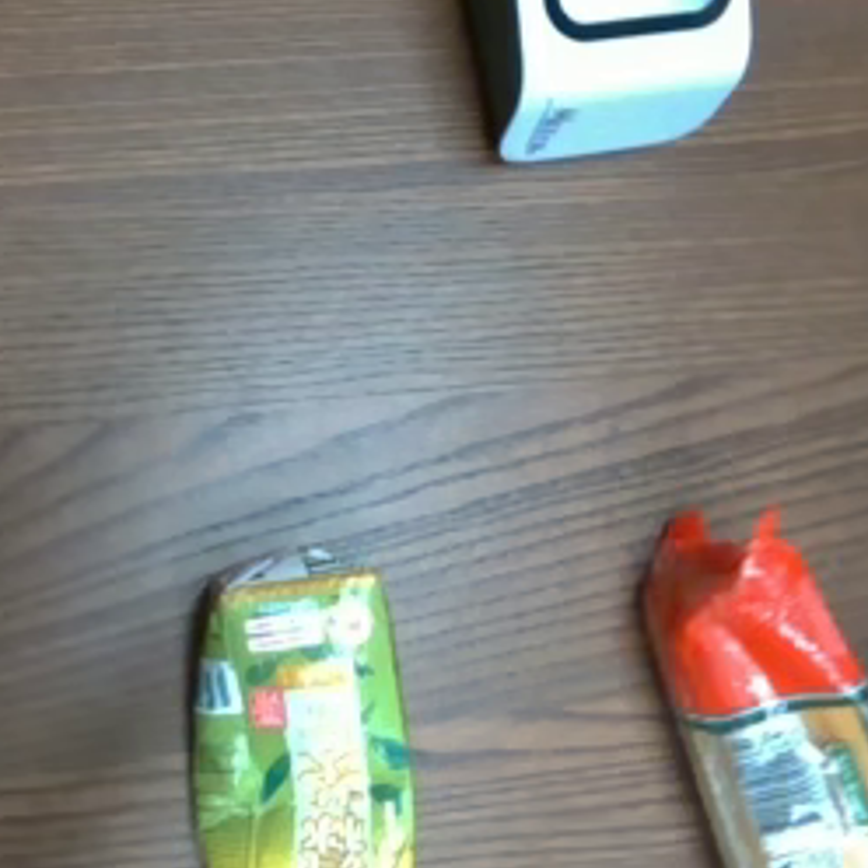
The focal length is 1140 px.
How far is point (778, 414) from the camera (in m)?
0.457
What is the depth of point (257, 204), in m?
0.433
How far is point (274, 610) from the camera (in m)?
0.376
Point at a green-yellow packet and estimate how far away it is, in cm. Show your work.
Pixel: (306, 792)
Opposite edges: (198, 781), (411, 767)
Size in the image = √((411 - 198)² + (781 - 767)²) = 213 px
Actual size ≈ 7.2 cm
Depth = focal length × actual size / size in the image = 1140 × 7.2 / 213 = 38.5 cm
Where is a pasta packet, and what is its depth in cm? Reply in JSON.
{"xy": [810, 792], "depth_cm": 38.4}
